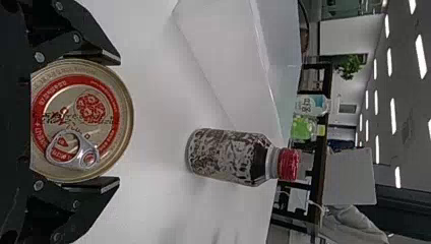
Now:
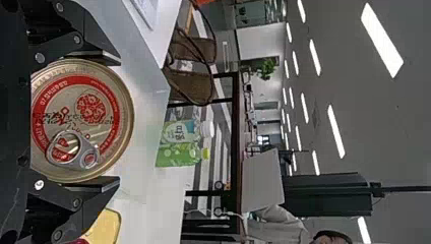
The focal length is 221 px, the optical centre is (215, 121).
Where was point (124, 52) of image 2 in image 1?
[281, 26]
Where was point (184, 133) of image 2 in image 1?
[312, 107]
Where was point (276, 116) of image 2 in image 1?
[353, 121]
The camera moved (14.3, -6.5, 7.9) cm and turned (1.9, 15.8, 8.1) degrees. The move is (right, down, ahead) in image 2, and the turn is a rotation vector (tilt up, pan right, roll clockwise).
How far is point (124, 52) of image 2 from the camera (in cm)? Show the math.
Match in image 1: (281, 26)
Lens distortion: small
Without the rotation = (281, 26) rotated by (-1.9, -15.8, -8.1) degrees = (205, 34)
Disparity in x = 205 - 124 = 81 px
Pixels from centre = 205 - 215 = -10 px
Depth = (focal length · move right - pixels from centre · move ahead) / disparity = (221 · 14.3 - (-10) · 7.9) / 81 = (3160.3 - (-79)) / 81 = 3239.3 / 81 = 40.0 cm
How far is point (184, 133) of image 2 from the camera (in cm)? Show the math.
Match in image 1: (312, 107)
Lens distortion: small
Without the rotation = (312, 107) rotated by (-1.9, -15.8, -8.1) degrees = (244, 107)
Disparity in x = 244 - 184 = 60 px
Pixels from centre = 244 - 215 = 29 px
Depth = (focal length · move right - pixels from centre · move ahead) / disparity = (221 · 14.3 - 29 · 7.9) / 60 = (3160.3 - 229.1) / 60 = 2931.2 / 60 = 48.9 cm
